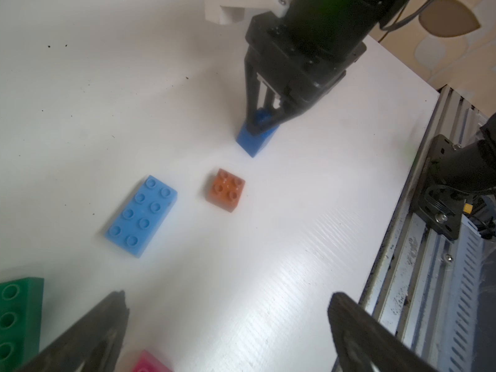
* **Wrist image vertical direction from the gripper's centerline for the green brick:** down
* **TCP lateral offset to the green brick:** left by 14.4cm
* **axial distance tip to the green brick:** 1.3cm
